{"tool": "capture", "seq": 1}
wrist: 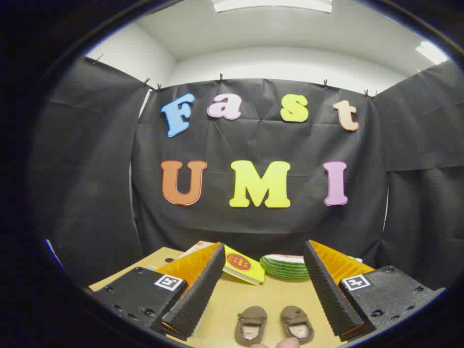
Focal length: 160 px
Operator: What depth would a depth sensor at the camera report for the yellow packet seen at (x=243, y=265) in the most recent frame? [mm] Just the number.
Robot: 601
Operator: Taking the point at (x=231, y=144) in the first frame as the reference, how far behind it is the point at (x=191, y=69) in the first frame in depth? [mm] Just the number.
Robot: 159
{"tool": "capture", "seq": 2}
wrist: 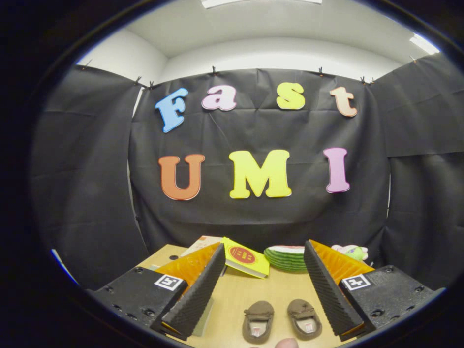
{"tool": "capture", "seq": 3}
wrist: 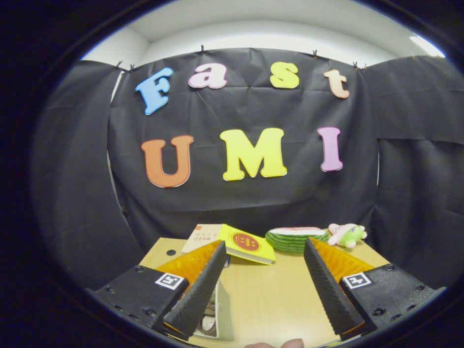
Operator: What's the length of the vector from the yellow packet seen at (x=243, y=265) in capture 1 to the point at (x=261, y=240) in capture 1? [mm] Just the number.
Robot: 259
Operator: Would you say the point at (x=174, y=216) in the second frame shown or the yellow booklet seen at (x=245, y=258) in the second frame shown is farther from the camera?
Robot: point at (x=174, y=216) in the second frame shown
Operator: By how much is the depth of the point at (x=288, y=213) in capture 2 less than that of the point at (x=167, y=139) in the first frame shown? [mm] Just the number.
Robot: 195
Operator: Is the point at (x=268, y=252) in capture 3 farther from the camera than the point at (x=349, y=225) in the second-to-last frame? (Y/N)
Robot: N
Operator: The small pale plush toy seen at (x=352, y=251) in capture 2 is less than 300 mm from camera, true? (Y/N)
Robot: N
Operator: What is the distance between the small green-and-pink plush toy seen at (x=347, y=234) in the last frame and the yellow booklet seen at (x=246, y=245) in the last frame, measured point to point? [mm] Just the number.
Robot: 469
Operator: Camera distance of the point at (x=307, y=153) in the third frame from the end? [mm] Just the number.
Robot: 827
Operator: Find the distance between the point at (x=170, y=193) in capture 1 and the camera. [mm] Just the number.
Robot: 956
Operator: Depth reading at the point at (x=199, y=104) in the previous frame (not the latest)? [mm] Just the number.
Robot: 942
